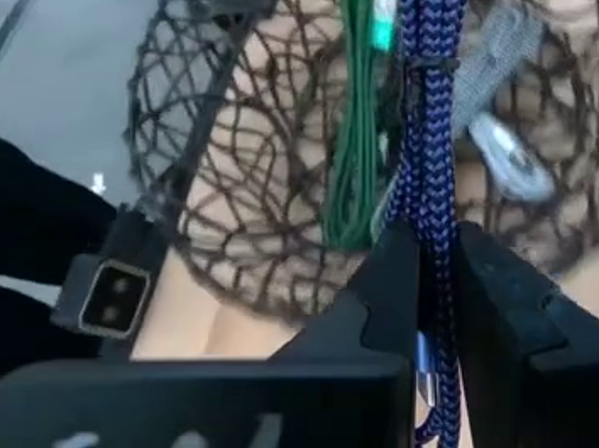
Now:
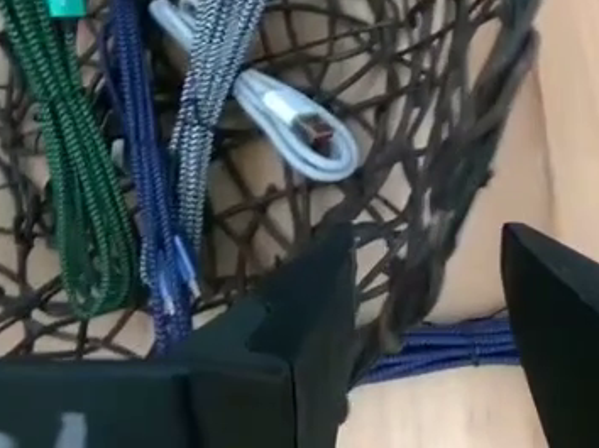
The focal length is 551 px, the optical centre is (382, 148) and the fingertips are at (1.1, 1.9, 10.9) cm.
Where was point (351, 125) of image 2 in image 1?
[544, 169]
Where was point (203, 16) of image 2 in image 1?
[470, 72]
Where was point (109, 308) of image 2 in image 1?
[345, 244]
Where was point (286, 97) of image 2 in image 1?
[508, 136]
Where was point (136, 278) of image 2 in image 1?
[367, 230]
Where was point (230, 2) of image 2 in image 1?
[490, 68]
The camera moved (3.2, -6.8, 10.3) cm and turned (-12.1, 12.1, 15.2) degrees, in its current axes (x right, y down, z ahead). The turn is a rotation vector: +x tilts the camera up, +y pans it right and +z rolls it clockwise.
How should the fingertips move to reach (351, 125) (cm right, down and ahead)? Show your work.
Match in image 1: (544, 169)
Lens distortion: small
With the camera's turn undone = (544, 169) rotated by (12.1, -12.1, -15.2) degrees = (411, 26)
Disparity in y = 26 − 125 = -99 px
Pixels from centre = 26 − 148 = -122 px
Depth = (focal length × move down − pixels from centre × move ahead) / disparity = (551 × (-6.8) − (-122) × 10.3) / (-99) = (-3746.8 − (-1256.6)) / (-99) = -2490.2 / (-99) = 25.2 cm
Right of the camera = (x − centre x) × depth / focal length = (351 − 382) × 25.2 / 551 = -1.4 cm
Down from the camera = (y − centre y) × depth / focal length = (125 − 148) × 25.2 / 551 = -1.1 cm
Offset = (right, down, depth) − fingertips = (-1.4, -1.1, 25.2) − (1.1, 1.9, 10.9) = (-2.5, -3.0, 14.3) cm
Between the fingers? no
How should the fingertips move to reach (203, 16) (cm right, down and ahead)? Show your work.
Match in image 1: (470, 72)
Lens distortion: small
With the camera's turn undone = (470, 72) rotated by (12.1, -12.1, -15.2) degrees = (315, -56)
Disparity in x = 315 − 203 = 112 px
Pixels from centre = 315 − 382 = -67 px
Depth = (focal length × move right − pixels from centre × move ahead) / disparity = (551 × 3.2 − (-67) × 10.3) / 112 = (1763.2 − (-690.1)) / 112 = 2453.3 / 112 = 21.9 cm
Right of the camera = (x − centre x) × depth / focal length = (203 − 382) × 21.9 / 551 = -7.1 cm
Down from the camera = (y − centre y) × depth / focal length = (16 − 148) × 21.9 / 551 = -5.2 cm
Offset = (right, down, depth) − fingertips = (-7.1, -5.2, 21.9) − (1.1, 1.9, 10.9) = (-8.2, -7.1, 11.0) cm
Between the fingers? no
